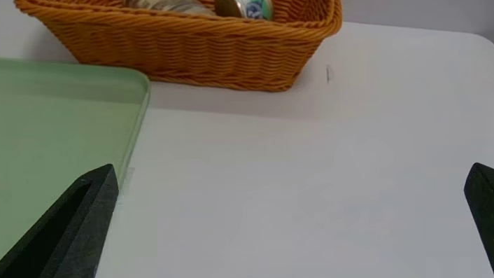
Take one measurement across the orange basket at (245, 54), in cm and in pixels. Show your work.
Real span ≈ 26.9 cm
Edges: (35, 17), (341, 17)
Span in pixels = 341 - 35 = 306 px
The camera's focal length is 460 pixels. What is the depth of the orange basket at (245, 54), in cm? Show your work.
Distance from the camera = focal length × real span / span in pixels = 460 × 26.9 / 306 = 40.4 cm
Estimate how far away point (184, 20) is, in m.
0.387
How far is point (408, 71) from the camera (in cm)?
52.0
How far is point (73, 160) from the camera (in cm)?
38.4
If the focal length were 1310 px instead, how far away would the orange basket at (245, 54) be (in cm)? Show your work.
Distance from the camera = focal length × real span / span in pixels = 1310 × 26.9 / 306 = 115.2 cm
